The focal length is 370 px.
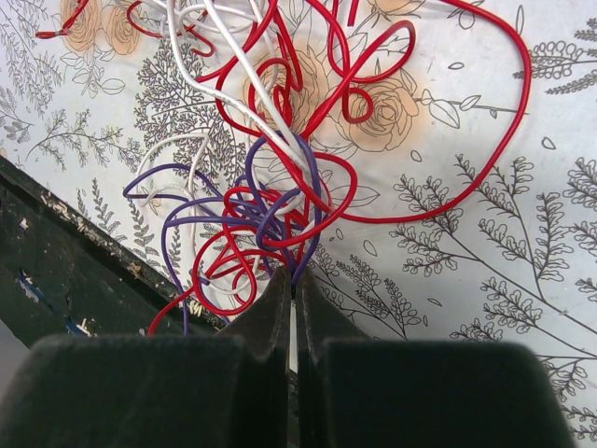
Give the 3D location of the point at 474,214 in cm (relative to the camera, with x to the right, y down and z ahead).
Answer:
(5.7, -0.4, 11.8)

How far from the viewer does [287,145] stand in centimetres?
10.4

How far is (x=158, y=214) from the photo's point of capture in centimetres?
19.5

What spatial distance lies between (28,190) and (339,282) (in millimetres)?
277

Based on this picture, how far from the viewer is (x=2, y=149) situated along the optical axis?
10.82 inches

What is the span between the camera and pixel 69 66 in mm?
217

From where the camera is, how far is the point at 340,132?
137 millimetres

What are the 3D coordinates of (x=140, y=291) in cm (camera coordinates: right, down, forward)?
(-9.8, 3.9, 22.6)

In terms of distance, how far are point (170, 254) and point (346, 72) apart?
12.8 centimetres

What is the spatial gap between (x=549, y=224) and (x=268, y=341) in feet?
0.296

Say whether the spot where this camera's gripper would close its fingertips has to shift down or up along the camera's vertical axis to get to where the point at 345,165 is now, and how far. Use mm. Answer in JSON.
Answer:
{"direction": "up", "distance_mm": 42}

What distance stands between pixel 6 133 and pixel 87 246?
0.356 ft

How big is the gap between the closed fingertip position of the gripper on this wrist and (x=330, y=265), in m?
0.015

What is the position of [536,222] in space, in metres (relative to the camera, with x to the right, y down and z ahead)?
(0.072, -0.002, 0.109)

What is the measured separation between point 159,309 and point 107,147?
9.8 cm

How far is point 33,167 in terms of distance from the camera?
25.5cm

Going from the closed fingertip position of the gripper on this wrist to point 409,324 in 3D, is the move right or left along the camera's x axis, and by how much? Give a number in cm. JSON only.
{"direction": "right", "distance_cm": 4.2}

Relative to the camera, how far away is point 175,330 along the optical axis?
20.9cm

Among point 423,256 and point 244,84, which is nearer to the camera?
point 423,256

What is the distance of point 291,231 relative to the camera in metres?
0.137

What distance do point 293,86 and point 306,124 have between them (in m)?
0.020

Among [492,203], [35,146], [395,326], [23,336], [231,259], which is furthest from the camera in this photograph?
[23,336]

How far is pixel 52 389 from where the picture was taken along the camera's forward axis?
0.031 m

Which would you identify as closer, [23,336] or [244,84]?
[244,84]

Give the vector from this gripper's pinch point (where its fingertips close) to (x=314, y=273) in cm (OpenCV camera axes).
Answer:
(0.8, -0.1, 0.2)

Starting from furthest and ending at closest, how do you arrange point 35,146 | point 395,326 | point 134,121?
point 35,146
point 134,121
point 395,326

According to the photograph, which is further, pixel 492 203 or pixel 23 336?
pixel 23 336
